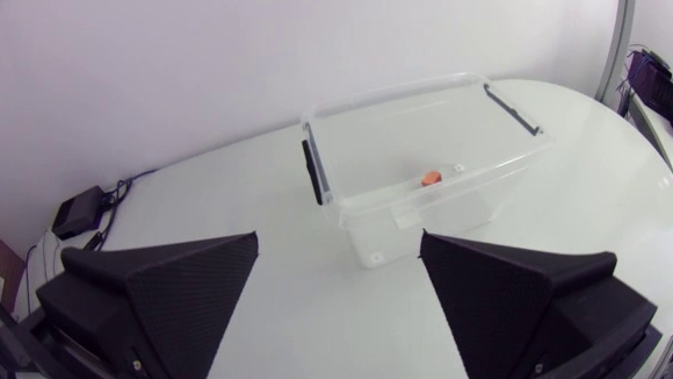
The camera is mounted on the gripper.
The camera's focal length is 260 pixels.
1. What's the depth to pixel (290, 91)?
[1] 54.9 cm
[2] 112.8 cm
1
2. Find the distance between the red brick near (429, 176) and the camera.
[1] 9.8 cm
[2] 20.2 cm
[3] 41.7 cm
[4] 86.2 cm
3
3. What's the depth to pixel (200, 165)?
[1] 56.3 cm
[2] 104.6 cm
1
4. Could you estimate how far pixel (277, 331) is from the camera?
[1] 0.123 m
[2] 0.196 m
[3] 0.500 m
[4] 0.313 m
4
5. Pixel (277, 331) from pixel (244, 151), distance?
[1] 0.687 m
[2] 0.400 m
2
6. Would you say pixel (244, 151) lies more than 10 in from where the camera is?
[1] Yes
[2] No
1
